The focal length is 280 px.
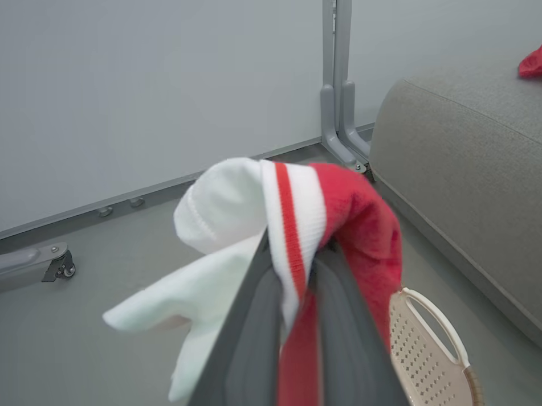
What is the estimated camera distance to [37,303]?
63.5cm

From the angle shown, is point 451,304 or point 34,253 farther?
point 34,253

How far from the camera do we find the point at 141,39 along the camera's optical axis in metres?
0.56

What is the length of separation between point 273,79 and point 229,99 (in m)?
0.12

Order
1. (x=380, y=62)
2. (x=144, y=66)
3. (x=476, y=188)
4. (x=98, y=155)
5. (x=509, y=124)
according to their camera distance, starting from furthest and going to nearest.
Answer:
1. (x=380, y=62)
2. (x=98, y=155)
3. (x=144, y=66)
4. (x=476, y=188)
5. (x=509, y=124)

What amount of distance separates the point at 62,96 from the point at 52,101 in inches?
0.86

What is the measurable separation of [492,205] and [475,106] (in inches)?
6.09

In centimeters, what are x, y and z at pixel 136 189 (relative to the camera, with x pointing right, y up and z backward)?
(-35.4, 3.5, -76.2)

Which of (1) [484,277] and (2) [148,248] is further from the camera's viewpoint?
(2) [148,248]

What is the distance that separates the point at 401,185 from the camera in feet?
1.83

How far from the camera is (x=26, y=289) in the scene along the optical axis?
2.182ft

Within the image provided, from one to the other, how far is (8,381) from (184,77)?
27.15 inches

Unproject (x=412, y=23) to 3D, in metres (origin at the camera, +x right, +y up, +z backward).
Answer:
(0.398, 0.505, -0.731)

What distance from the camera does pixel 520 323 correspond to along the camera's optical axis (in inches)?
15.77

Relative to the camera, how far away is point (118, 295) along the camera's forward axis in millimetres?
625

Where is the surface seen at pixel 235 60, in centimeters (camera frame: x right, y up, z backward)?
(-8.3, 33.5, -64.7)

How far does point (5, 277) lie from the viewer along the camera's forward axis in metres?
0.64

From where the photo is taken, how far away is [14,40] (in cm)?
49.5

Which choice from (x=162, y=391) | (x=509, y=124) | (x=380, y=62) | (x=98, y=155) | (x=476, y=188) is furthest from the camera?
(x=380, y=62)

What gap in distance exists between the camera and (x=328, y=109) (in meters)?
0.80

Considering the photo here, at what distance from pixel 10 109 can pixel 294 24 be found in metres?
0.62

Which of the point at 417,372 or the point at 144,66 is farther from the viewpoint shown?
the point at 144,66

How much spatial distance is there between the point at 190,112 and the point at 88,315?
1.632 feet
